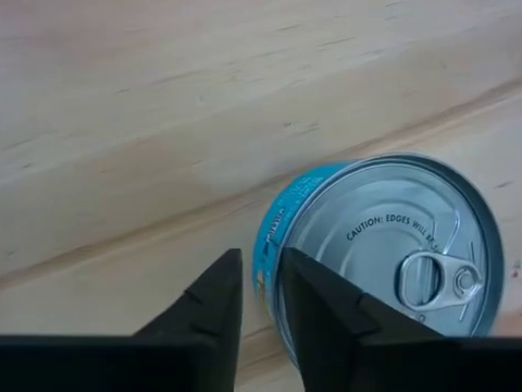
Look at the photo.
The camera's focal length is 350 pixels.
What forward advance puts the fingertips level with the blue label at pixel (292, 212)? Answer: 0.4 inches
